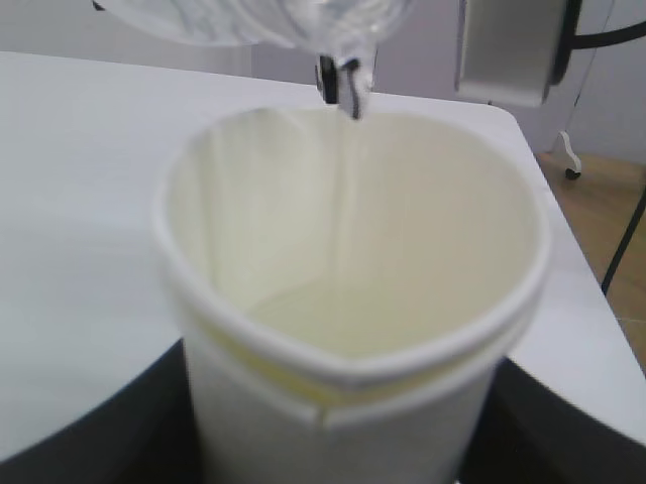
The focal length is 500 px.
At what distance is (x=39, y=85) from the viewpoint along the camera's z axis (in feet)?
1.54

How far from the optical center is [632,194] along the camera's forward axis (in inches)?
71.22

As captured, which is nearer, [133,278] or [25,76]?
[133,278]

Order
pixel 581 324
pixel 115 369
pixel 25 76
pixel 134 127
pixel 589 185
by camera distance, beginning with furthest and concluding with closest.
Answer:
pixel 589 185
pixel 25 76
pixel 134 127
pixel 581 324
pixel 115 369

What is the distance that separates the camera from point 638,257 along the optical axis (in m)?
1.48

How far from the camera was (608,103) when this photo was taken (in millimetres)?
1868

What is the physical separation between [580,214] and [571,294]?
1586mm

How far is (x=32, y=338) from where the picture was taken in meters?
0.23

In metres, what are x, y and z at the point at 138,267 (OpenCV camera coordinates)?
(-0.101, 0.023, 0.274)

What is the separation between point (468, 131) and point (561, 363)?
0.24 m

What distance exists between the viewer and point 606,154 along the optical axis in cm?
199.2

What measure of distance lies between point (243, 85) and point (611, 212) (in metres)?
1.60

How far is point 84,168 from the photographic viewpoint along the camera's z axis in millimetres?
354

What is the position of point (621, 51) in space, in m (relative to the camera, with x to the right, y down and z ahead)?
(1.048, -0.611, 1.760)

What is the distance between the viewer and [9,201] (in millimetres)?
316

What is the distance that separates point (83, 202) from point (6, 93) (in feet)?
0.69

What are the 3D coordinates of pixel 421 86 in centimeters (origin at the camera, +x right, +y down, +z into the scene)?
(33.6, -47.7, 170.4)

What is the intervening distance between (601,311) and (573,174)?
182.1 cm

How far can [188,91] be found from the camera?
1.595ft

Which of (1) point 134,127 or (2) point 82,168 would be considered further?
(1) point 134,127

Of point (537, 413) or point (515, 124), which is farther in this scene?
point (515, 124)

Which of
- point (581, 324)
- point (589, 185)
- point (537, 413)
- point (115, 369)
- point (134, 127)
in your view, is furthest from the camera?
point (589, 185)

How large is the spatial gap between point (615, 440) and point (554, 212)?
31.4 centimetres
